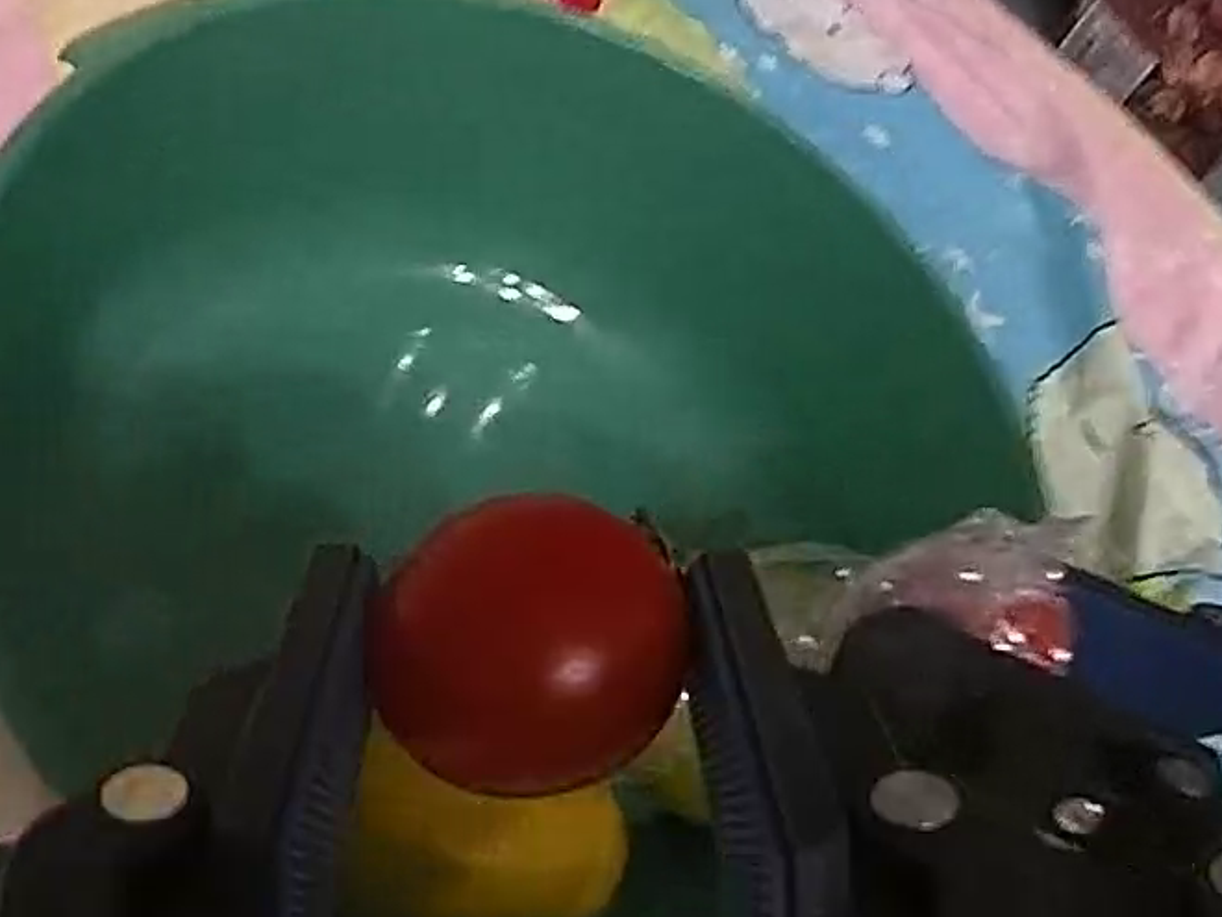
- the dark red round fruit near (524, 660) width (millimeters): 31
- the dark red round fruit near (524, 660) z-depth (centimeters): 10
